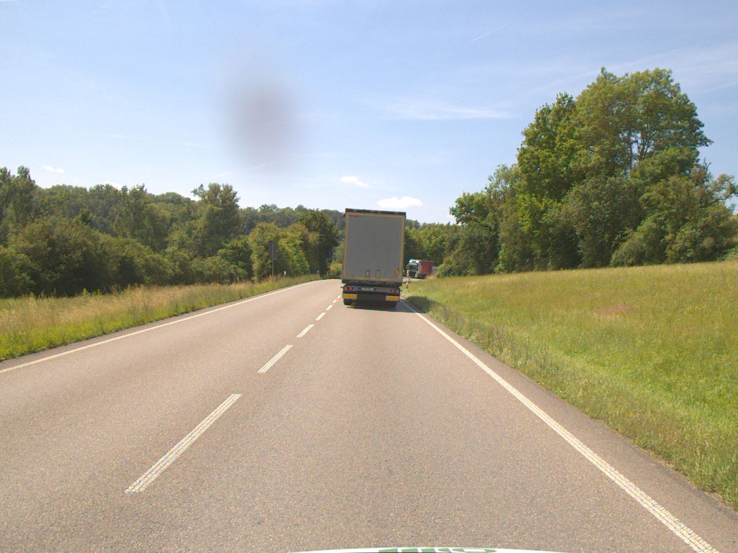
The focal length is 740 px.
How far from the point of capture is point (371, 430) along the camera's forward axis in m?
7.07

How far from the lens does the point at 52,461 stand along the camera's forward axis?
5.94 meters

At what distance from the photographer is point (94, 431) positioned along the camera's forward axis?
22.9 ft

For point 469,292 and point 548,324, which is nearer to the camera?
point 548,324

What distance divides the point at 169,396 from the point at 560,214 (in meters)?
63.0

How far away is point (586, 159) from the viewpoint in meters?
67.7

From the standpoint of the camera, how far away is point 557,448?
6545 mm

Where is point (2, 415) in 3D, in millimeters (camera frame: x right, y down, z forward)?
(-3643, 1318, 7565)

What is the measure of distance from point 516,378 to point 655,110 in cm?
6514

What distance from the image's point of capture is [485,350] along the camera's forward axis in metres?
14.6

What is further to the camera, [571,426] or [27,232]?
[27,232]

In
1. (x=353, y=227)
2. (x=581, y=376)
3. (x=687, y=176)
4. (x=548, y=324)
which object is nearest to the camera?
(x=581, y=376)

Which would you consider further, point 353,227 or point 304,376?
point 353,227

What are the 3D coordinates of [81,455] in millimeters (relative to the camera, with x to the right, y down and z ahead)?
(-2296, 1368, 6052)

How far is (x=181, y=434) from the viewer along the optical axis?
268 inches

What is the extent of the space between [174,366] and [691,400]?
7.33 metres

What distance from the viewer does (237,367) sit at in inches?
447

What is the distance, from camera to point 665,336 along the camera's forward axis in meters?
13.8

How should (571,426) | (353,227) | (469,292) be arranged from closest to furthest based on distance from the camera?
(571,426) < (353,227) < (469,292)

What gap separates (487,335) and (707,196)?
44.9 m

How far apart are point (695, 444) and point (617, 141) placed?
228 ft

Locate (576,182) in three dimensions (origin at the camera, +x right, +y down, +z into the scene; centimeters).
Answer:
(2050, -881, 7262)

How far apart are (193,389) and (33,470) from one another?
3667mm
